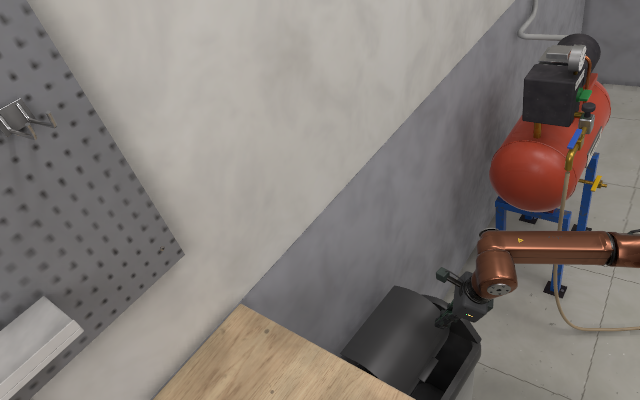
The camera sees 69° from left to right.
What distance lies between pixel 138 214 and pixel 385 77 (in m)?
0.70

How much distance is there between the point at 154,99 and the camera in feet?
2.16

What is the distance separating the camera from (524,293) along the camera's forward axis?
5.880 feet

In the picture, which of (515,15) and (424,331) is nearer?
(424,331)

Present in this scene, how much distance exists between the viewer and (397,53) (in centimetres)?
113.7

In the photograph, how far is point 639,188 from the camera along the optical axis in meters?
2.05

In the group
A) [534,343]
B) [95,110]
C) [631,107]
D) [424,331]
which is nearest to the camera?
[95,110]

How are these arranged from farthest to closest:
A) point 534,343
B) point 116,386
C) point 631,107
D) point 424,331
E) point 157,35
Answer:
point 631,107, point 534,343, point 424,331, point 116,386, point 157,35

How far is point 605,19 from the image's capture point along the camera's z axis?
2492mm

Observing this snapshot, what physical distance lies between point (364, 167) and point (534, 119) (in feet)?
1.84

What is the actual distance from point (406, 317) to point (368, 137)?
1.621ft

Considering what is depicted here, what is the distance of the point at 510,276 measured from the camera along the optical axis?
933 mm

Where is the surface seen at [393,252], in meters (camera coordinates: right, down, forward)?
(0.221, 0.158, 1.389)

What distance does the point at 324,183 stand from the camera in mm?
1030

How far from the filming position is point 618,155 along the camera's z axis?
7.331ft

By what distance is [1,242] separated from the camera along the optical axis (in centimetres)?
52.6

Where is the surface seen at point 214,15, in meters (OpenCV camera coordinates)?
(-0.160, -0.280, 0.701)

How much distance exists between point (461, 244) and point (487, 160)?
0.35 metres

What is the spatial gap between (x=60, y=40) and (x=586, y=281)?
1871 millimetres

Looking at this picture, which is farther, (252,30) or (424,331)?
(424,331)

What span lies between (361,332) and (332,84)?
66.8 cm

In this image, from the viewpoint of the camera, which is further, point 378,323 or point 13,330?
point 378,323

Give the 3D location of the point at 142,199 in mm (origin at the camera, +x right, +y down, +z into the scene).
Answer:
(-251, -1, 654)
